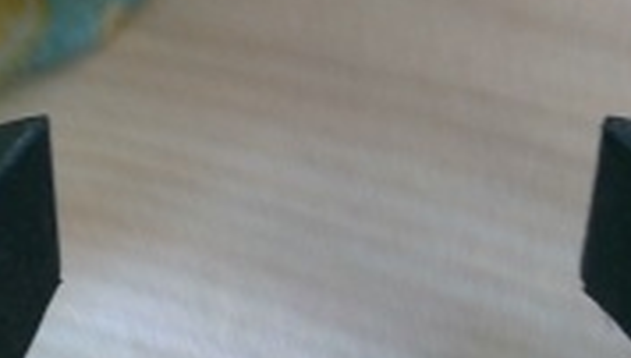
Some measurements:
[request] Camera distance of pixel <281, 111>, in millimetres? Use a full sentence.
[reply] The camera sees pixel <281, 111> at a depth of 155 millimetres.
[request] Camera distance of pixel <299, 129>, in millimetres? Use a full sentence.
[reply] The camera sees pixel <299, 129> at a depth of 153 millimetres.
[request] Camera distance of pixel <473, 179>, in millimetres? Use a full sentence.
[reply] The camera sees pixel <473, 179> at a depth of 149 millimetres.
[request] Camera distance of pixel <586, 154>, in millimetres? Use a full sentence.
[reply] The camera sees pixel <586, 154> at a depth of 153 millimetres.
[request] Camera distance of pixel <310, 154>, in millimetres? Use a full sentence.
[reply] The camera sees pixel <310, 154> at a depth of 150 millimetres.
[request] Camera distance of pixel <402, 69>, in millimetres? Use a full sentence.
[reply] The camera sees pixel <402, 69> at a depth of 160 millimetres.
